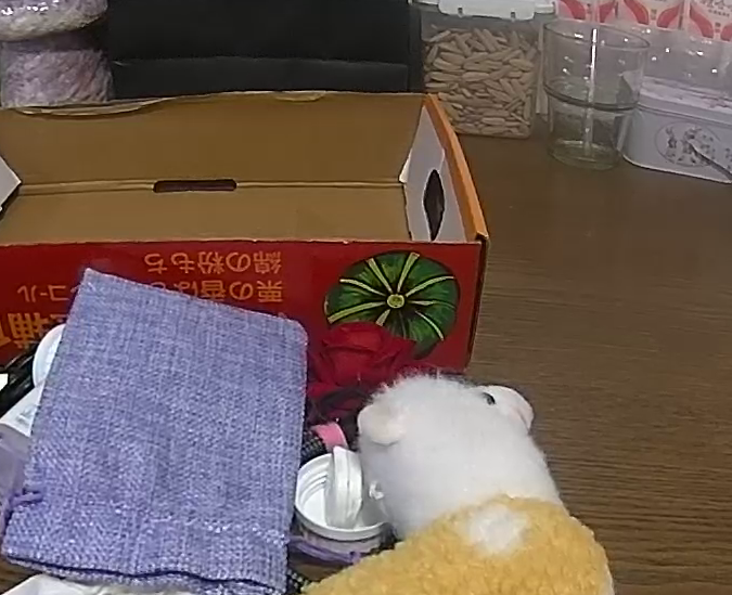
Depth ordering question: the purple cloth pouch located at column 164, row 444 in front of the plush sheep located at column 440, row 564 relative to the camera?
No

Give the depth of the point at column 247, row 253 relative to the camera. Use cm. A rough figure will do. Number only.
34

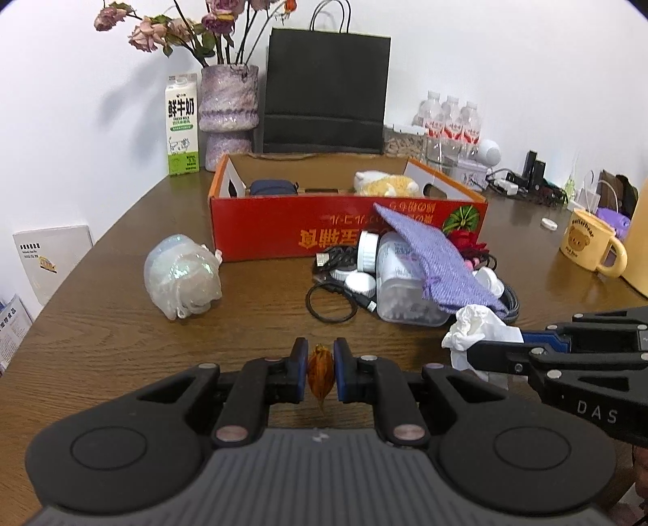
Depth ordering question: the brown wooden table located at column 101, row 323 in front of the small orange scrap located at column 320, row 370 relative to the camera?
No

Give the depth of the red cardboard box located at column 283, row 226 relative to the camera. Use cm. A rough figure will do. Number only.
30

